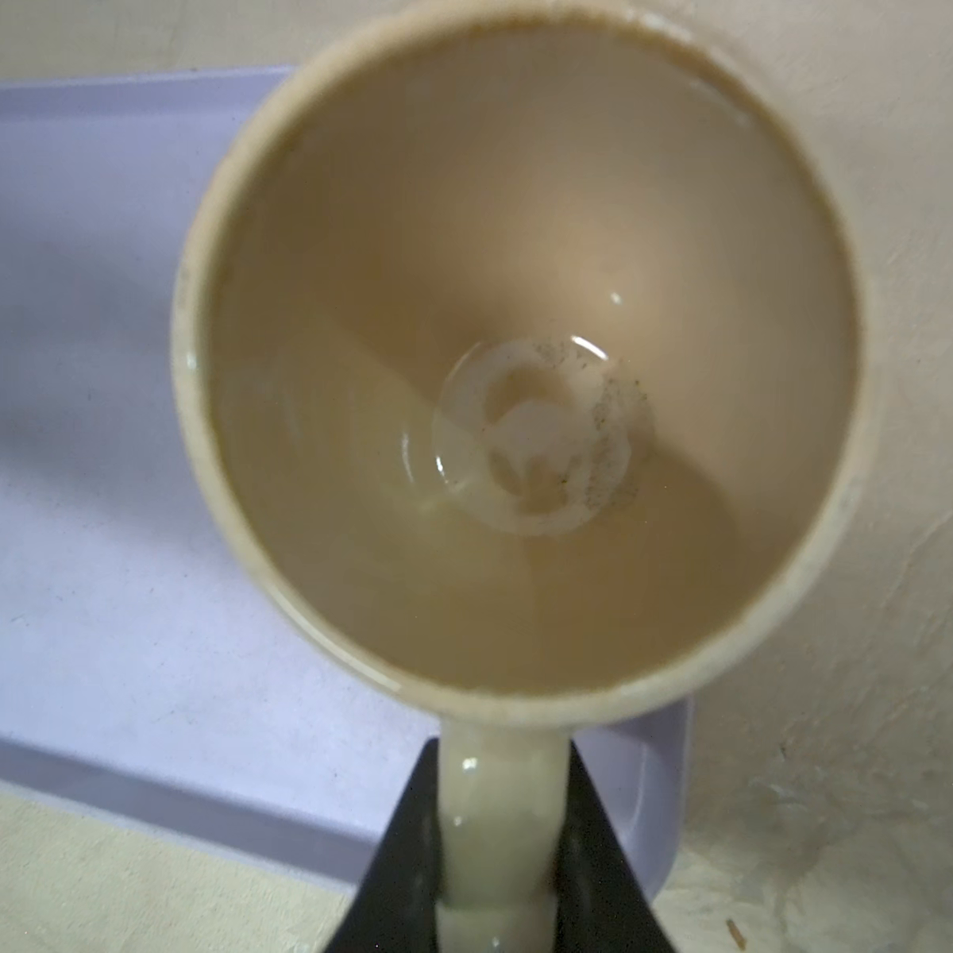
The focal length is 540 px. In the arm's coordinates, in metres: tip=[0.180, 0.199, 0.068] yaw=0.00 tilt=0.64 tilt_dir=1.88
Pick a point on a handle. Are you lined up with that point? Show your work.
Handle: pixel (503, 769)
Spot straight below the gripper: (491, 775)
Offset right in the picture ≈ 0.008 m
Offset up in the picture ≈ 0.010 m
Picture right, in the arm's axes = (cos(yaw), sin(yaw)) = (cos(0.00), sin(0.00)) = (1.000, 0.000)
Picture up, in the arm's axes = (-sin(yaw), cos(yaw)) = (0.000, 1.000)
Move = offset right · picture right + offset up · picture up = 0.008 · (1.000, 0.000) + 0.010 · (0.000, 1.000) = (0.008, 0.010) m
Goal = tip + move = (0.180, 0.199) + (0.008, 0.010) = (0.188, 0.209) m
Length of the move = √(0.008² + 0.010²) = 0.013 m
Lined up (within 0.02 m)? 0.013 < 0.02, so yes
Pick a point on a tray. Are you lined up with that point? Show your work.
Tray: pixel (32, 630)
Spot straight below the gripper: (491, 775)
Offset right in the picture ≈ -0.172 m
Offset up in the picture ≈ 0.011 m
Picture right, in the arm's axes = (cos(yaw), sin(yaw)) = (cos(0.00), sin(0.00)) = (1.000, 0.000)
Picture up, in the arm's axes = (-sin(yaw), cos(yaw)) = (0.000, 1.000)
Move = offset right · picture right + offset up · picture up = -0.172 · (1.000, 0.000) + 0.011 · (0.000, 1.000) = (-0.172, 0.011) m
Goal = tip + move = (0.180, 0.199) + (-0.172, 0.011) = (0.008, 0.210) m
Length of the move = √((-0.172)² + 0.011²) = 0.172 m
Lined up (within 0.02 m)? 0.172 ≥ 0.02, so no
